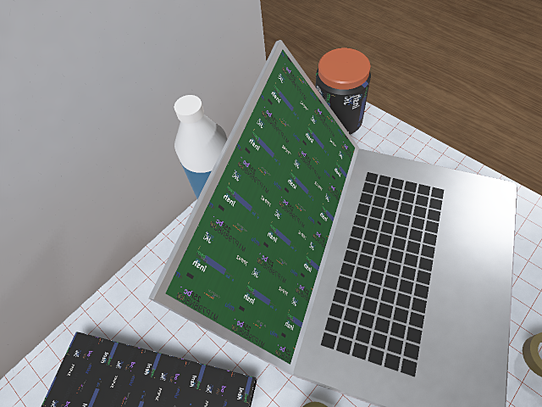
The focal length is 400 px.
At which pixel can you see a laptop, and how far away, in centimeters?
[347,257], 53.3 centimeters

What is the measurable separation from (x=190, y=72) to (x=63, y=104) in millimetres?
224

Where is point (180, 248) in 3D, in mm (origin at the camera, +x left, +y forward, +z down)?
(83, 366, 42)

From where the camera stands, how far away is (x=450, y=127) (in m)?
1.572

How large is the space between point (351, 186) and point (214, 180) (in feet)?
0.844

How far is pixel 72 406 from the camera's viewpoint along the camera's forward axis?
45.8 centimetres

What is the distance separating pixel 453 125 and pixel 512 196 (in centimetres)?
112.2

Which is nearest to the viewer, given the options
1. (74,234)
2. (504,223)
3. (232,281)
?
(232,281)

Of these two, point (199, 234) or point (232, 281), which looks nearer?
point (199, 234)

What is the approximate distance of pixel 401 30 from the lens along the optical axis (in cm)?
188.5

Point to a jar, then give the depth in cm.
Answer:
(345,85), 55.6 cm

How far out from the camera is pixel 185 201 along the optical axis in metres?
0.890

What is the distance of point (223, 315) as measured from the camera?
1.298 ft

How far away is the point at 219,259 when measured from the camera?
0.398 meters

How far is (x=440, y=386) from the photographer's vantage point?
44.9 centimetres

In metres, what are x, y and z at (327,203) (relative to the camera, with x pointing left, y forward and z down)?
(-0.077, 0.546, 0.001)

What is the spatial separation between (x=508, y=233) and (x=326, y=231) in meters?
0.244

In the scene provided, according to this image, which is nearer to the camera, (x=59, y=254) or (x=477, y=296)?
(x=477, y=296)

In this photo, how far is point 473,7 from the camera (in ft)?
6.336
